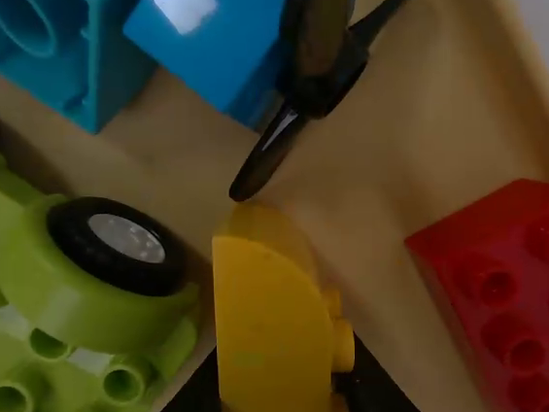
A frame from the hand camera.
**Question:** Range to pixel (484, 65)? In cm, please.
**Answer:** In this image, the depth of pixel (484, 65) is roughly 8.9 centimetres.

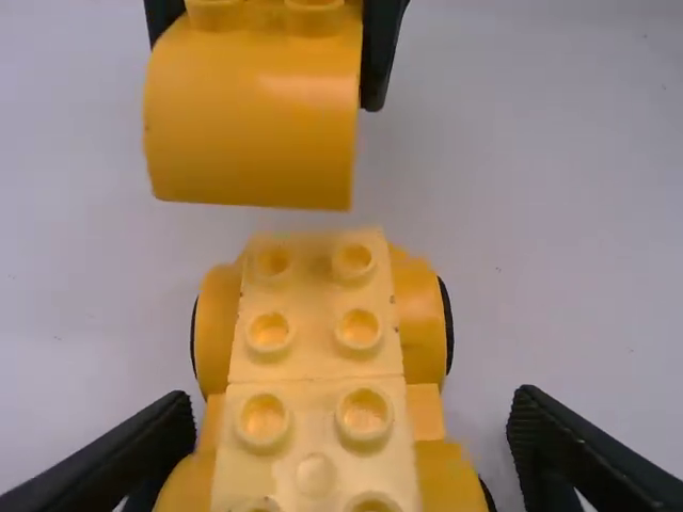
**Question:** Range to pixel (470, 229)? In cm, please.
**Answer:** In this image, the depth of pixel (470, 229) is roughly 15.3 centimetres.

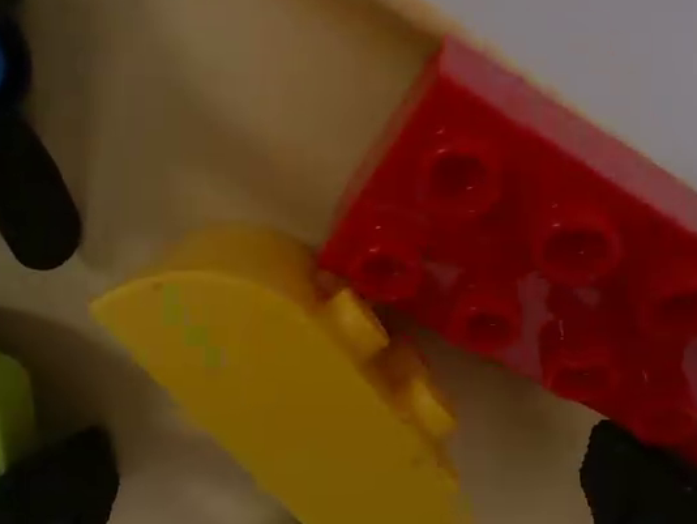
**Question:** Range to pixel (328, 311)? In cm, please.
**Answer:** In this image, the depth of pixel (328, 311) is roughly 7.6 centimetres.

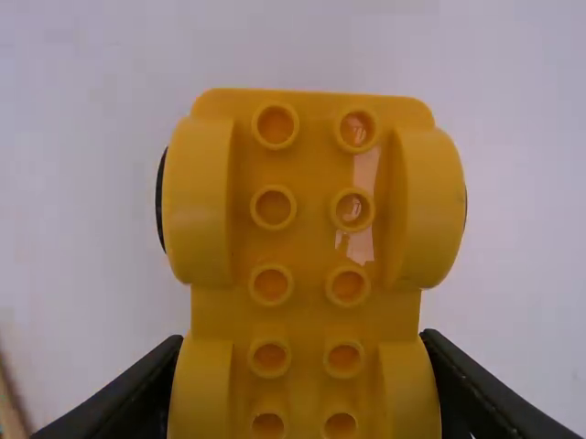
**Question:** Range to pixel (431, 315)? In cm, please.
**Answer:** In this image, the depth of pixel (431, 315) is roughly 18.5 centimetres.

